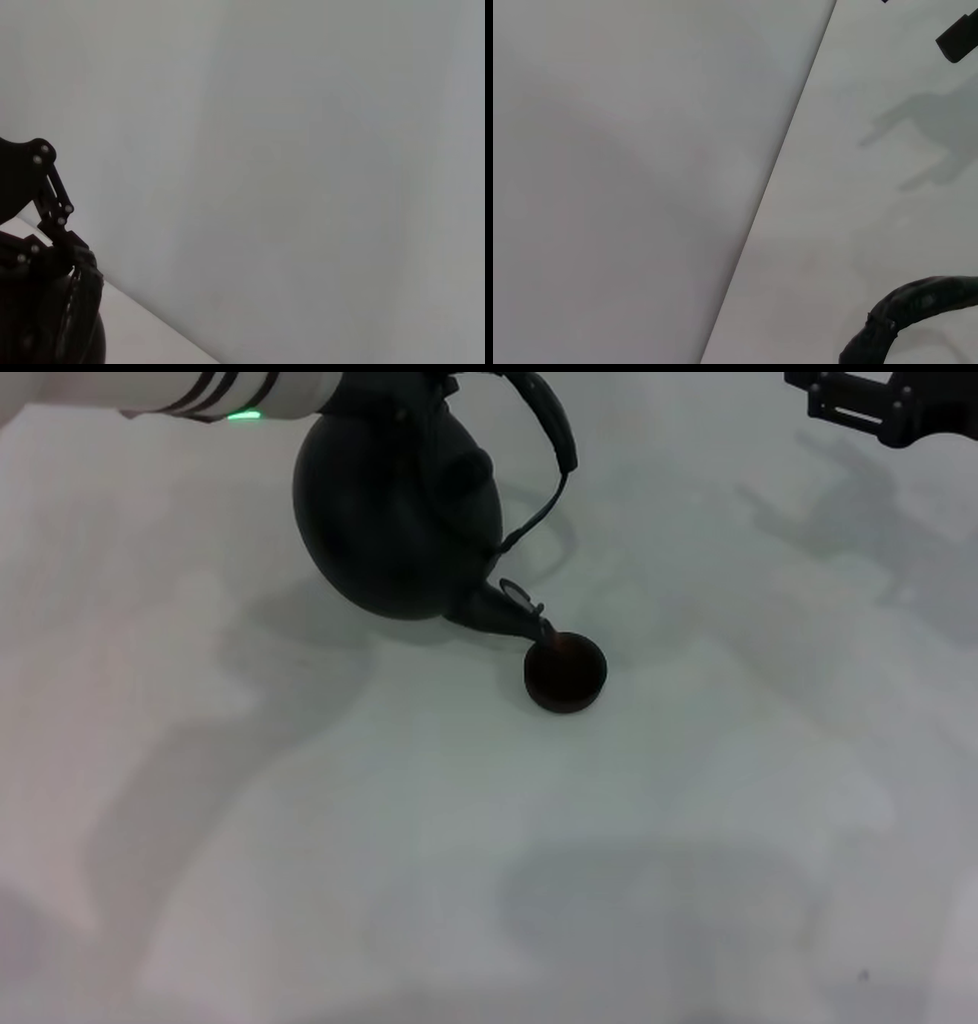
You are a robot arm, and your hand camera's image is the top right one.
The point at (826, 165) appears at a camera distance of 50 cm.
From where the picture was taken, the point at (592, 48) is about 34 cm away.
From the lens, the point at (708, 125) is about 44 cm away.
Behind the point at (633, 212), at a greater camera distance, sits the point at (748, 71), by 12 cm.
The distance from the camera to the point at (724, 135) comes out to 46 cm.
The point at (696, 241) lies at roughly 44 cm from the camera.
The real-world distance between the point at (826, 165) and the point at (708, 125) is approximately 14 cm.
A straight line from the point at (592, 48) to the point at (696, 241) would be 19 cm long.
